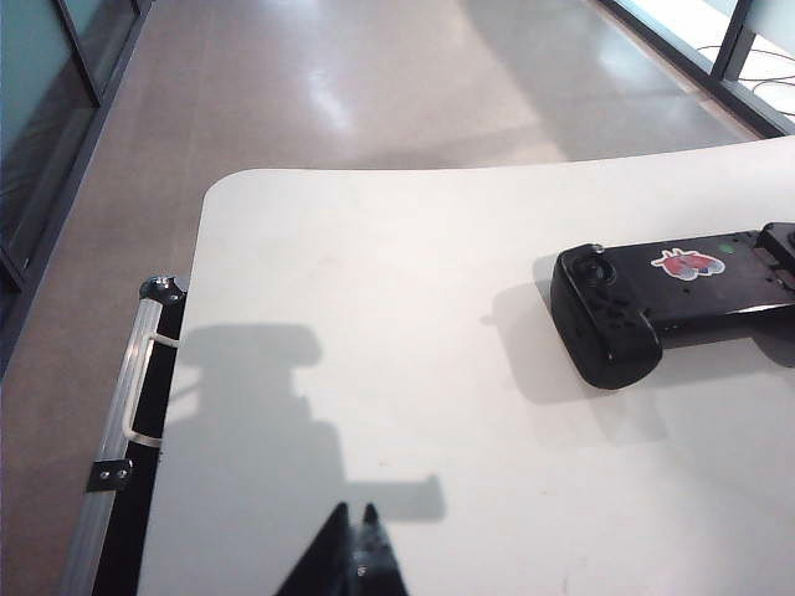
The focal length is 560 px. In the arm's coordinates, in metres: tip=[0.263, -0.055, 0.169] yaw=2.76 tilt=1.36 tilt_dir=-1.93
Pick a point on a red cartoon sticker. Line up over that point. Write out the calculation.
Red cartoon sticker: pixel (680, 263)
Going straight down, the gripper lands: below the picture
Error right in the picture ≈ 0.194 m
Error up in the picture ≈ 0.284 m
Picture right, in the arm's axes = (cos(yaw), sin(yaw)) = (cos(2.76), sin(2.76)) = (-0.928, 0.372)
Picture up, in the arm's axes = (-sin(yaw), cos(yaw)) = (-0.372, -0.928)
Move = error right * picture right + error up * picture up = 0.194 * (-0.928, 0.372) + 0.284 * (-0.372, -0.928) = (-0.286, -0.191) m
New position = tip + move = (0.263, -0.055) + (-0.286, -0.191) = (-0.023, -0.246) m
Distance to move = sqrt((-0.286)^2 + (-0.191)^2) = 0.344 m
Lined up before the move (within 0.02 m)? 0.344 >= 0.02, so no
